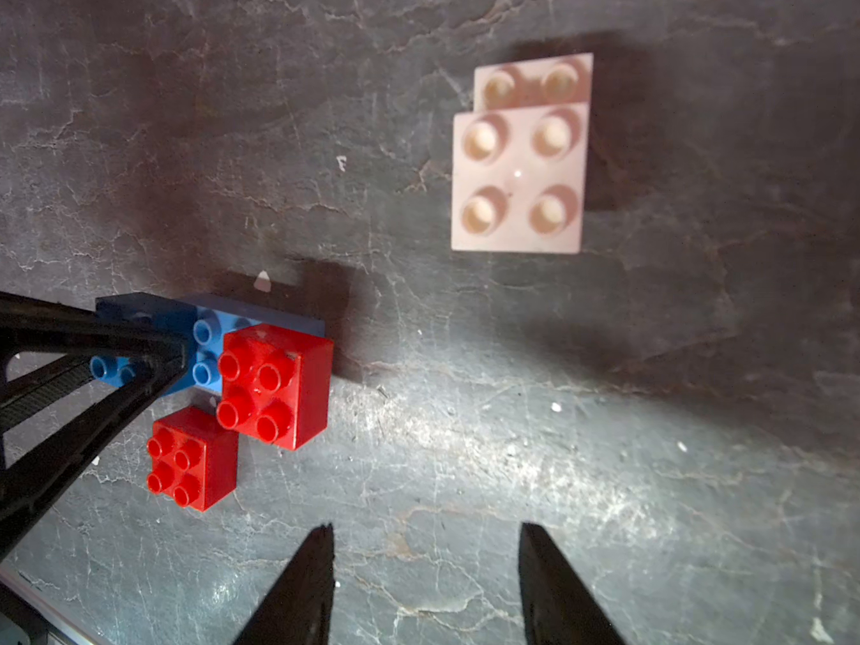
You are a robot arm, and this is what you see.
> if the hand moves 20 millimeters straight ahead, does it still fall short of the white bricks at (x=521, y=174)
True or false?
true
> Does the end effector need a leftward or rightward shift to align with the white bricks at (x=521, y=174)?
Right, as far as I can tell.
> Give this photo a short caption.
Toy bricks and black grippers on a dark surface
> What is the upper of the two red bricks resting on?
A blue brick
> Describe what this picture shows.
Seen from above, red, blue and pale pinkish-white toy building bricks sit on a dark, cracked-looking surface, with a black gripper at the left and two dark fingertips at the bottom edge.
